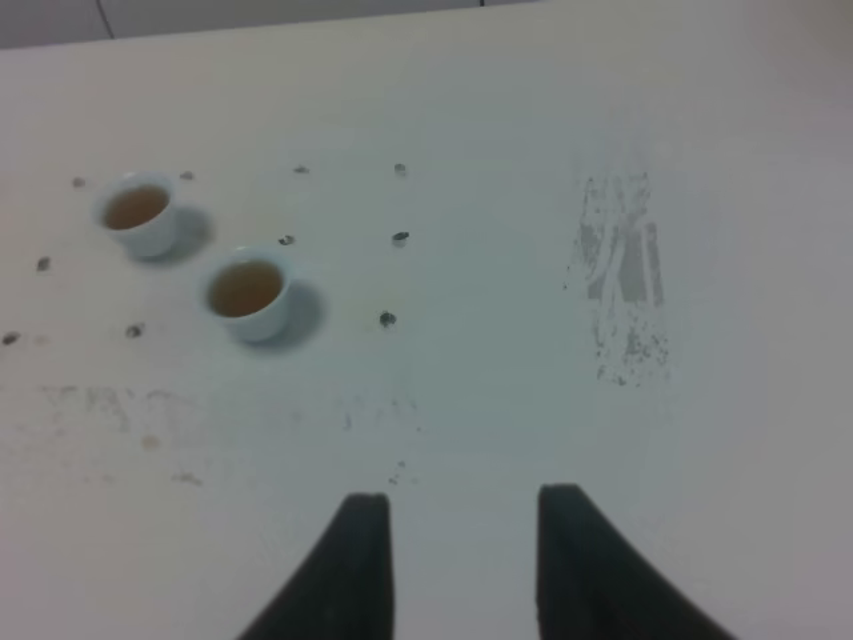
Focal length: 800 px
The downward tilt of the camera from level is 50°.
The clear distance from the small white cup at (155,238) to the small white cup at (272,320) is 7cm.
